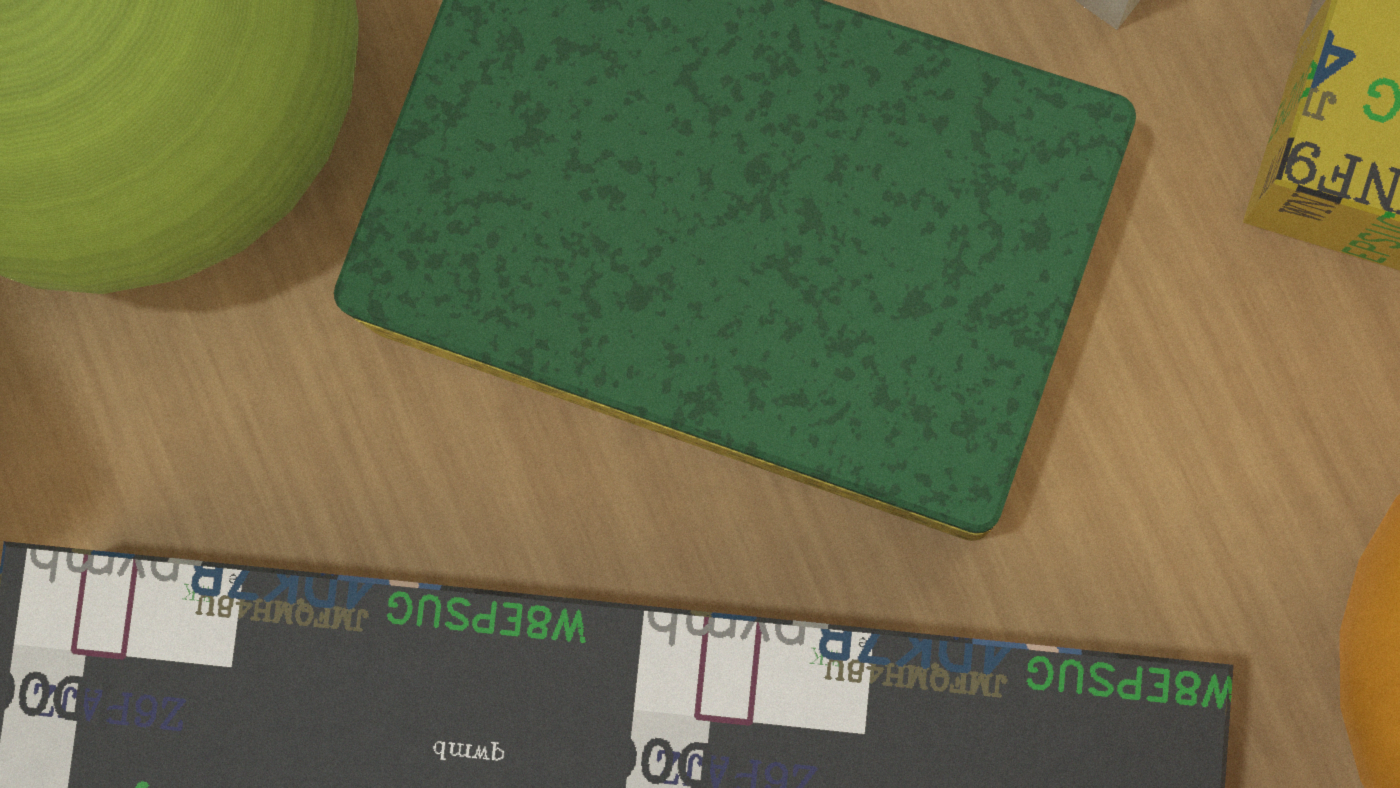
Tell me the distance from the viewpoint to the sponge near (747, 232). (in inches) Round it.
13
Could you tell me how far apart the point at (564, 690) and the sponge near (747, 232) really are? (in inches) Round it.
3
Looking at this photo, what's the depth of the point at (1116, 53)? (in inches) Round it.
14
How far does the camera sit from the point at (616, 317)? (in inches) Round it.
13
What distance separates the point at (702, 349) from the camera? (in inches) Round it.
13
depth from camera for the point at (564, 690)
(in inches) Round it.
12
I'd like the distance from the camera to the point at (1178, 667). (in inches) Round it.
12
What's the camera's distance to the point at (259, 110)? (in inches) Round it.
12
